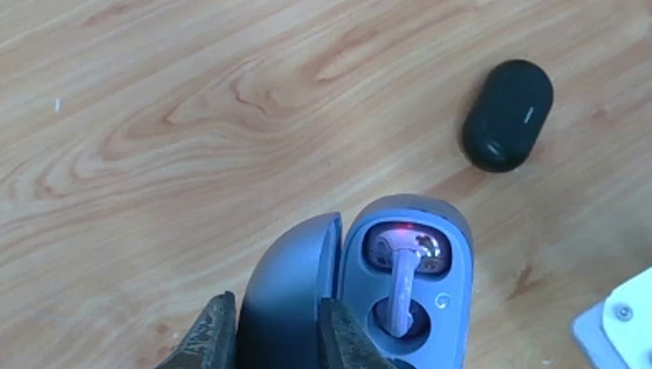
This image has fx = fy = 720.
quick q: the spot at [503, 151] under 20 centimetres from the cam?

no

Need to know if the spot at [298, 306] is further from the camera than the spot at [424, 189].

no

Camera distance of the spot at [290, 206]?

approximately 38.1 centimetres

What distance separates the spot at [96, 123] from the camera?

approximately 37.2 centimetres

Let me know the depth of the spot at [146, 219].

approximately 36.5 centimetres

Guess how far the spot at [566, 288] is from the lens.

approximately 39.8 centimetres

